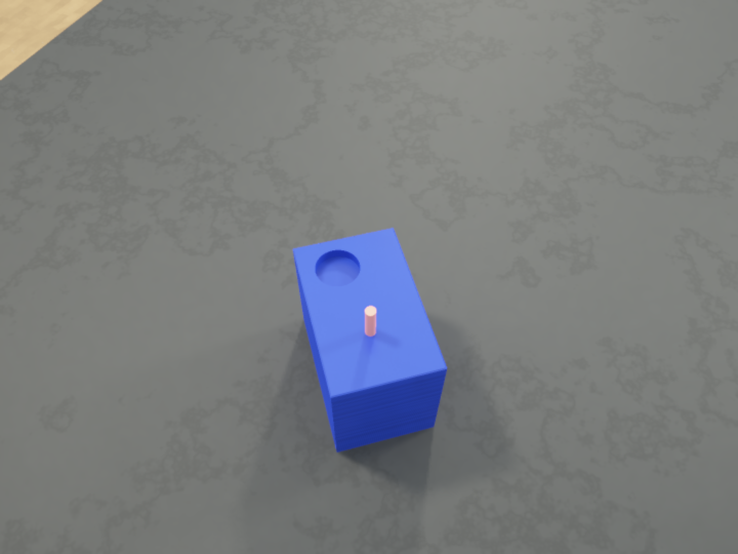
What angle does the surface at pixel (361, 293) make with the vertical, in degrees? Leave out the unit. 90
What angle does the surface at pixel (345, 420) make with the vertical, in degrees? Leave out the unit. 0
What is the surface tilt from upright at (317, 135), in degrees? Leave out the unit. 90
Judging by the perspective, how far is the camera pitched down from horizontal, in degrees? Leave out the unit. 55
